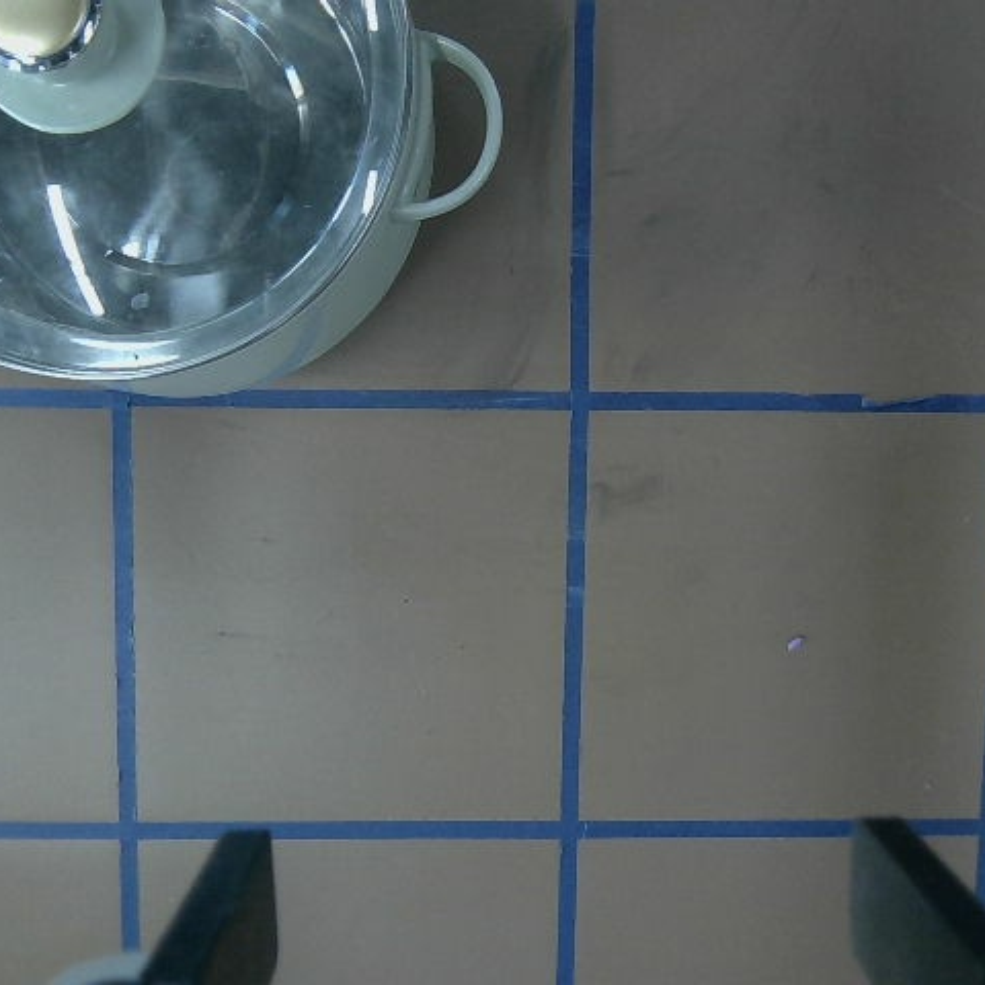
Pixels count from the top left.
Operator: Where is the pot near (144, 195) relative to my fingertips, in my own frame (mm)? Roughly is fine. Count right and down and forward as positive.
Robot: [-152, -158, 243]
